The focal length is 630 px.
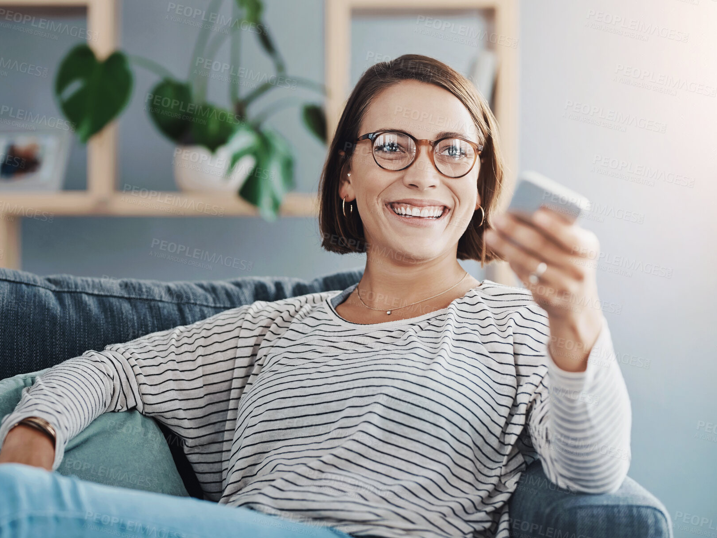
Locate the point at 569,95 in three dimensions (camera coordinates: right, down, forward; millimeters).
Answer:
(721, -594, 2171)

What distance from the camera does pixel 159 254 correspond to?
2.37 m

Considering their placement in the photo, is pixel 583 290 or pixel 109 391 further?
pixel 109 391

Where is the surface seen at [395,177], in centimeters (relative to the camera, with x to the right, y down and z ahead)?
(7, -17, 116)

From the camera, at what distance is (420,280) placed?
1.20 meters

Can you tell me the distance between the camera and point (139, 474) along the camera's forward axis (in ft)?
3.50

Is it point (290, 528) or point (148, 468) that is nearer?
point (290, 528)

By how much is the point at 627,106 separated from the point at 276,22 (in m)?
1.26

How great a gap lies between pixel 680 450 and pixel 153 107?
201cm

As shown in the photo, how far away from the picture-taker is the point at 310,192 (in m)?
2.24

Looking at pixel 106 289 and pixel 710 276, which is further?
pixel 710 276

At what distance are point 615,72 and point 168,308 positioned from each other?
1.67m

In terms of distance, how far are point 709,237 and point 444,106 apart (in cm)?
130

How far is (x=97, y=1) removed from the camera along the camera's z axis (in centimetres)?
204

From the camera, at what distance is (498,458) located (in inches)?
37.4

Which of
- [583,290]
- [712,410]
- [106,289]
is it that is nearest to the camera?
[583,290]

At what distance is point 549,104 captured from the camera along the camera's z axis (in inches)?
85.9

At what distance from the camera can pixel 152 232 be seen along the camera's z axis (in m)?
2.37

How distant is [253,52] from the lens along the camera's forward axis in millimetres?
2311

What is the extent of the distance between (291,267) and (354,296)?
1098 mm

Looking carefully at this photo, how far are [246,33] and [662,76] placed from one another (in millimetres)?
1449

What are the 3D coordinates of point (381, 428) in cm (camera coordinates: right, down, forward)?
(3, 23, 92)

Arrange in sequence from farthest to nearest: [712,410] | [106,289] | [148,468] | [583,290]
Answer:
1. [712,410]
2. [106,289]
3. [148,468]
4. [583,290]
